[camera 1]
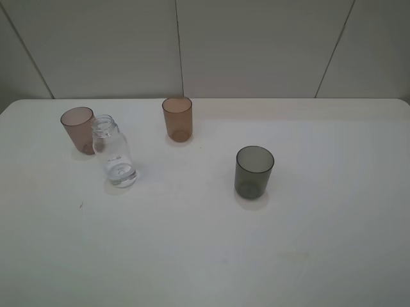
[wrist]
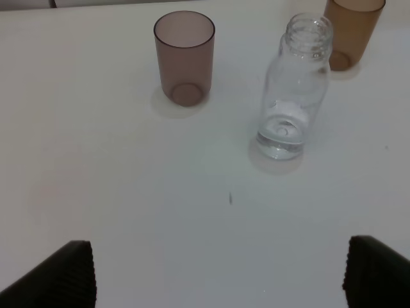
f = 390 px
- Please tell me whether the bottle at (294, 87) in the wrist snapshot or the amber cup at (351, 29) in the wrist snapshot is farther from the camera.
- The amber cup.
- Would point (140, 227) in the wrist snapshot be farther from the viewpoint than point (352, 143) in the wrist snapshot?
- No.
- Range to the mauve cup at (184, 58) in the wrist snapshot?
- 416 millimeters.
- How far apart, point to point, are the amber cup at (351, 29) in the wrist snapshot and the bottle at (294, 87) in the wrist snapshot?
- 167 millimeters.
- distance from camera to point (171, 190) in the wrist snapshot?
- 399 millimeters.
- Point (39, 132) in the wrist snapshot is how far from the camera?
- 441 millimeters.
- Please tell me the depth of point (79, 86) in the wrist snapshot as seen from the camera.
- 490 millimeters.
